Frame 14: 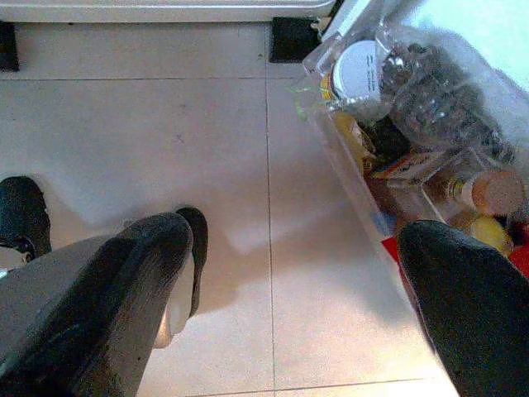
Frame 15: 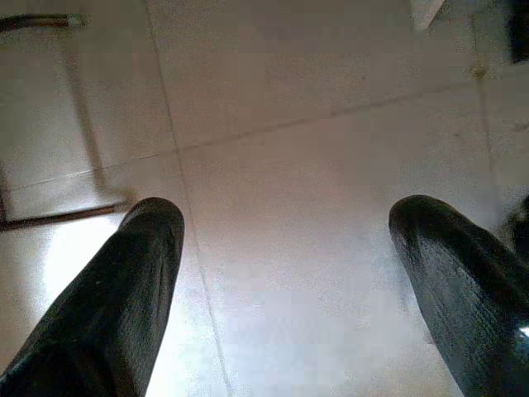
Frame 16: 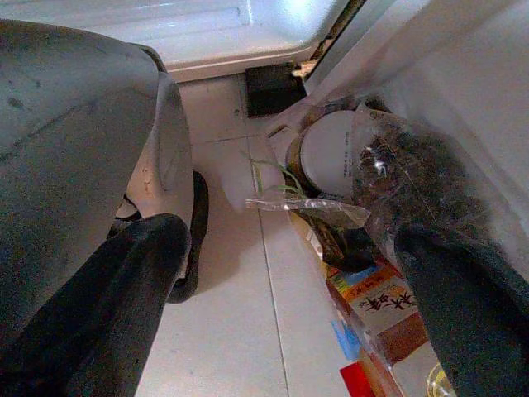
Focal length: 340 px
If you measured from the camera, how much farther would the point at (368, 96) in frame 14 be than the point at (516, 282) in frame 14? Approximately 34.5 cm.
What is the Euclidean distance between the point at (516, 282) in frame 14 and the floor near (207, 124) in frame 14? Approximately 58.6 cm.
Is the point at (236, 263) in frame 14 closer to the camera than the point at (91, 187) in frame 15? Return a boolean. True
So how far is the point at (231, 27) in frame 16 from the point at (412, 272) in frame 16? Approximately 44.7 cm.
